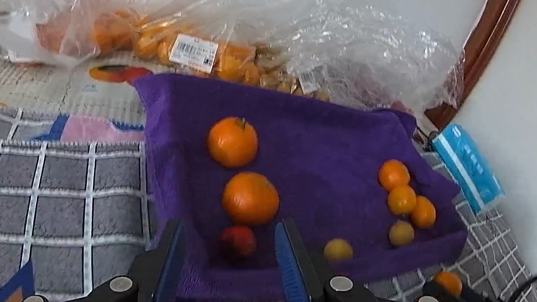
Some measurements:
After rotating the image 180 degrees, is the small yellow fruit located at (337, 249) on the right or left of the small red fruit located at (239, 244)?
left

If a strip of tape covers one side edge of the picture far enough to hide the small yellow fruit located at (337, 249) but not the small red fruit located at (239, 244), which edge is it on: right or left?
right

